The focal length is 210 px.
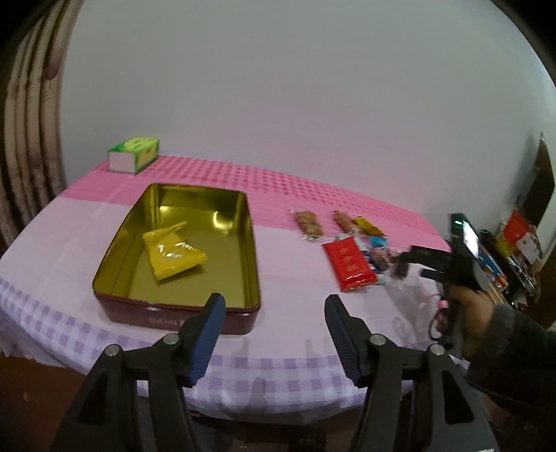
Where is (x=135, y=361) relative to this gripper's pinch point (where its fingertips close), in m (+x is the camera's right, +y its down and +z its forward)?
(-0.053, 0.012, -0.071)

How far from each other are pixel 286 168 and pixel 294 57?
0.346 metres

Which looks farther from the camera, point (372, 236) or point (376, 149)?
point (376, 149)

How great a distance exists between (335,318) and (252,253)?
7.20 inches

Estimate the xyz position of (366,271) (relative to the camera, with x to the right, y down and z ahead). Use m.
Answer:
(0.145, 0.049, 0.313)

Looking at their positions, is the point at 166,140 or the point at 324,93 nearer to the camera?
the point at 324,93

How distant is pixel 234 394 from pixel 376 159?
2.355 feet

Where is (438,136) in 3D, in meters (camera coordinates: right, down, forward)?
(0.606, -0.379, 0.542)

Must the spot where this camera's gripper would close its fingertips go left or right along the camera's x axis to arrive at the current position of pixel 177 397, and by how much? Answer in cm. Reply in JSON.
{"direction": "left", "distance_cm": 2.8}

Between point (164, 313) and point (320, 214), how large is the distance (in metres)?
0.398

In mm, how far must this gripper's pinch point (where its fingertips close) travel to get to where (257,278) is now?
91

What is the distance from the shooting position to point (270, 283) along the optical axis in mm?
289

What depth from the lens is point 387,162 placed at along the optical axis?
619mm

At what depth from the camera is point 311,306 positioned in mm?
274

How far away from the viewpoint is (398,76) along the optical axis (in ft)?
1.408

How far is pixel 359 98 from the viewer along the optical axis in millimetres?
493

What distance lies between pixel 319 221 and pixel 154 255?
0.334 metres

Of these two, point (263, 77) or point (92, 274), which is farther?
point (263, 77)

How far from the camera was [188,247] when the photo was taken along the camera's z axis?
0.868 feet

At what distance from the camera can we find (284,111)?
521mm

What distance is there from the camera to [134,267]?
24.2 cm

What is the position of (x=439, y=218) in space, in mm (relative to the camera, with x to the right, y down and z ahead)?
(764, -99, 765)

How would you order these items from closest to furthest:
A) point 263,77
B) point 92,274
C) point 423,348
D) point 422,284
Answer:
1. point 92,274
2. point 423,348
3. point 422,284
4. point 263,77

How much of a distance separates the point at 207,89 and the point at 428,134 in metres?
0.739

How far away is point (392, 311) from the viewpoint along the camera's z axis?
0.977ft

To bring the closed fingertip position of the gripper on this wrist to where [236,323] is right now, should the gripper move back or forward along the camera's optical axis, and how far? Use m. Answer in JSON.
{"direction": "forward", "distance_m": 0.069}

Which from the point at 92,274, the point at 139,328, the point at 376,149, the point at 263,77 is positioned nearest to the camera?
the point at 139,328
